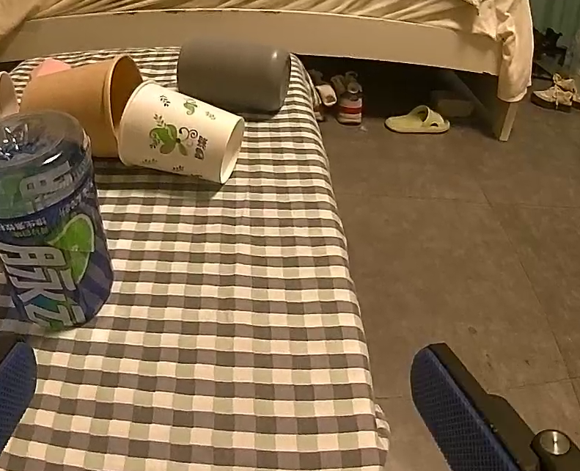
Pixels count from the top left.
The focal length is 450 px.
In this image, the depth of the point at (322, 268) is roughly 29 cm.
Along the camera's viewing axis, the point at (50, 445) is 18 cm out.
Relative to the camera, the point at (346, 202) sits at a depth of 119 cm.
